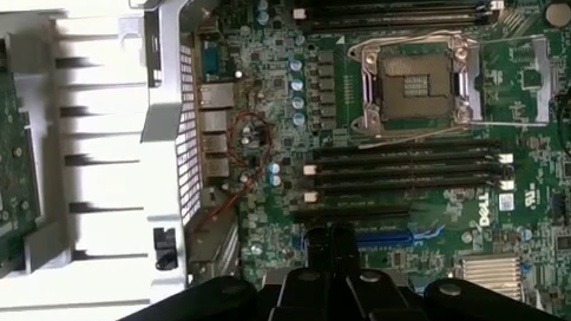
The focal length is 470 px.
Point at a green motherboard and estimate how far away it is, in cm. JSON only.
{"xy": [485, 195], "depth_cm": 36.2}
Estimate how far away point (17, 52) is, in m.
0.342
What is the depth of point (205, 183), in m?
0.337
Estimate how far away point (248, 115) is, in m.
0.358
